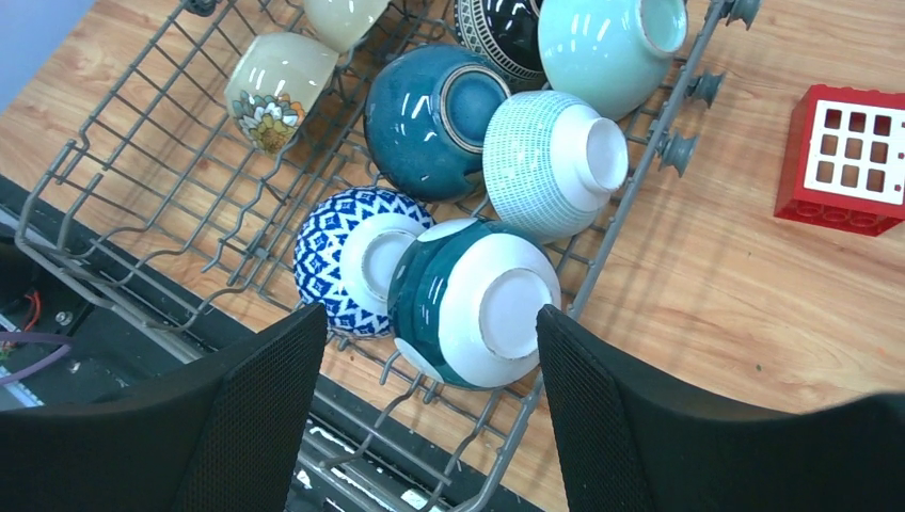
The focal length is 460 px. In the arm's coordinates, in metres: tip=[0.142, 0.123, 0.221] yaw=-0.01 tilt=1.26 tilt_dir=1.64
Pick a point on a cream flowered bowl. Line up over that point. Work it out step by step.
Cream flowered bowl: at (281, 77)
Going straight down, the gripper lands at: (488, 368)
Error right in the image ≈ -0.156 m
Error up in the image ≈ 0.226 m
Image right, in the arm's axes = (cos(yaw), sin(yaw)) = (cos(-0.01), sin(-0.01)) = (1.000, -0.010)
Image up, in the arm's axes = (-sin(yaw), cos(yaw)) = (0.010, 1.000)
Move = error right × image right + error up × image up = -0.156 × (1.000, -0.010) + 0.226 × (0.010, 1.000) = (-0.154, 0.228) m
Goal = tip + move = (0.142, 0.123) + (-0.154, 0.228) = (-0.012, 0.351) m
Length of the move = √((-0.154)² + 0.228²) = 0.275 m
Already lined up (within 0.02 m)? 0.275 ≥ 0.02, so no
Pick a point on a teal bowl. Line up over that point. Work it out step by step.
Teal bowl: at (473, 285)
Going straight down, the gripper lands at: (488, 368)
Error right in the image ≈ -0.003 m
Error up in the image ≈ 0.042 m
Image right, in the arm's axes = (cos(yaw), sin(yaw)) = (cos(-0.01), sin(-0.01)) = (1.000, -0.010)
Image up, in the arm's axes = (-sin(yaw), cos(yaw)) = (0.010, 1.000)
Move = error right × image right + error up × image up = -0.003 × (1.000, -0.010) + 0.042 × (0.010, 1.000) = (-0.003, 0.042) m
Goal = tip + move = (0.142, 0.123) + (-0.003, 0.042) = (0.139, 0.165) m
Length of the move = √((-0.003)² + 0.042²) = 0.042 m
Already lined up (within 0.02 m)? 0.042 ≥ 0.02, so no
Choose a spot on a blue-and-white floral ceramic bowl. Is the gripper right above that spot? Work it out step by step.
Blue-and-white floral ceramic bowl: at (363, 226)
Going straight down, the gripper lands at: (488, 368)
Error right in the image ≈ -0.078 m
Error up in the image ≈ 0.091 m
Image right, in the arm's axes = (cos(yaw), sin(yaw)) = (cos(-0.01), sin(-0.01)) = (1.000, -0.010)
Image up, in the arm's axes = (-sin(yaw), cos(yaw)) = (0.010, 1.000)
Move = error right × image right + error up × image up = -0.078 × (1.000, -0.010) + 0.091 × (0.010, 1.000) = (-0.077, 0.092) m
Goal = tip + move = (0.142, 0.123) + (-0.077, 0.092) = (0.065, 0.215) m
Length of the move = √((-0.077)² + 0.092²) = 0.120 m
Lined up (within 0.02 m)? 0.120 ≥ 0.02, so no
